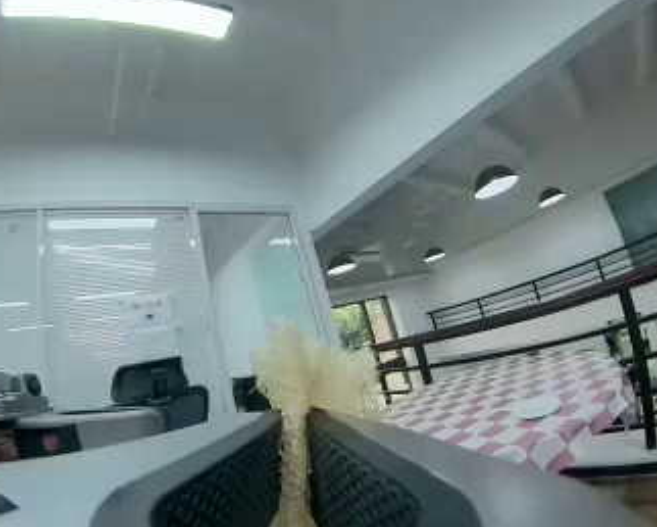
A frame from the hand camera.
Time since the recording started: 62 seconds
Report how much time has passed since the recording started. 62 seconds have passed since the recording started.
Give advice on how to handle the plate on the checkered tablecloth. Grip it gently by the rim and keep it level so that it doesn't slip or drop.
is pixel (256, 150) more distant from the lens than the plate at pixel (541, 407) yes
Judging by depth only, is pixel (103, 109) nearer to the viewer than pixel (492, 17)? no
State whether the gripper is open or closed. Closed on an object
For the log: distance between pixel (103, 166) and the plate at pixel (541, 407), in m? 2.85
Which is farther from the spot the photo was taken from, pixel (513, 180) or pixel (103, 166)? pixel (513, 180)
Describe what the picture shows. A gripper holds a pale yellow, porous, mesh-like item in a bright room with a pink-and-white checkered table, black railings, an office chair and glass partitions with blinds.
